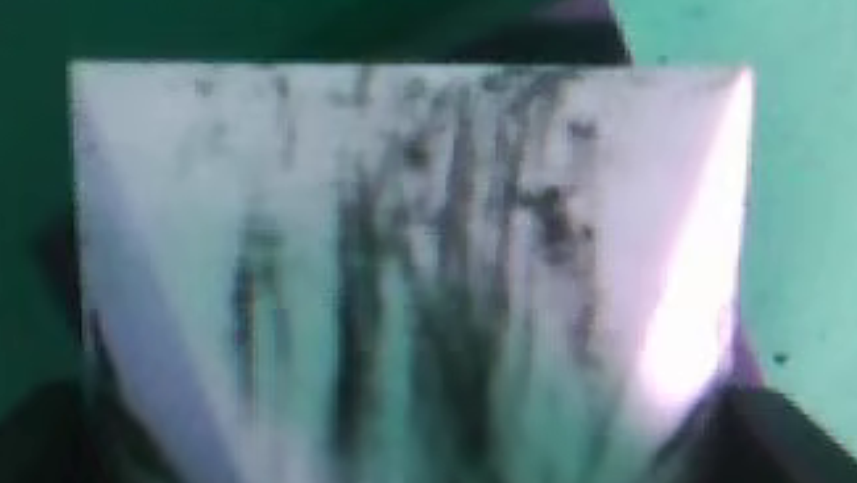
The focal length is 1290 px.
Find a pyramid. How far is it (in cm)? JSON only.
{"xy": [404, 273], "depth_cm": 9.8}
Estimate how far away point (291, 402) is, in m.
0.096
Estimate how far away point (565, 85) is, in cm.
10.2
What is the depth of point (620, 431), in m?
0.100
